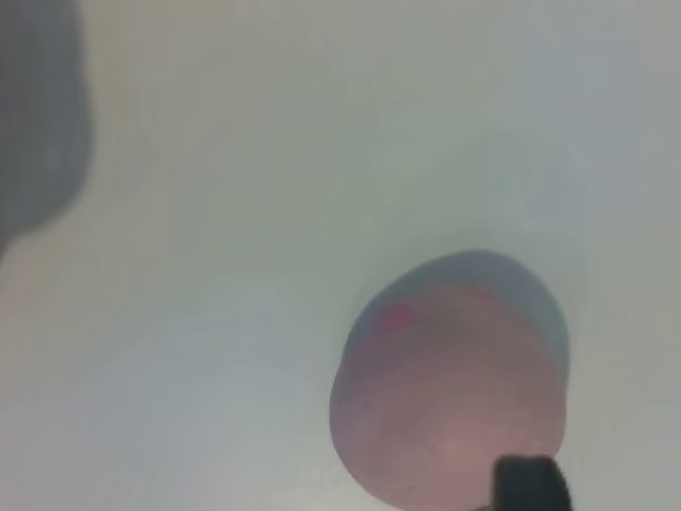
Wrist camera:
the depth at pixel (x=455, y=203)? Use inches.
approx. 10.3 inches

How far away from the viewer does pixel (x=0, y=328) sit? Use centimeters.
approx. 28.0 centimeters

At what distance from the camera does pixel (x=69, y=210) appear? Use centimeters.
approx. 27.5 centimeters

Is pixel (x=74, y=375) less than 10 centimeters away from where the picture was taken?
nope

